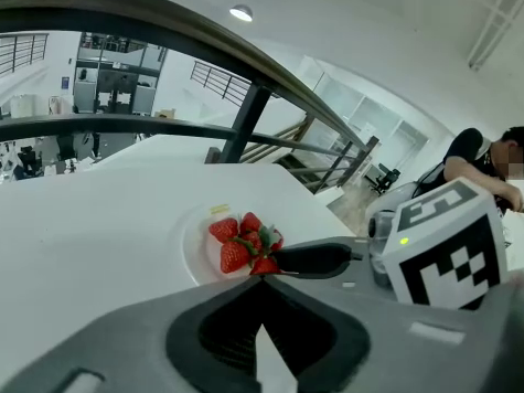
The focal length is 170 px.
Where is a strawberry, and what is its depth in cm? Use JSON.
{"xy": [225, 230], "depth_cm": 19.1}
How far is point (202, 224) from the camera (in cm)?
21.3
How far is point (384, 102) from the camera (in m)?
3.60
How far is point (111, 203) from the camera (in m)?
0.16
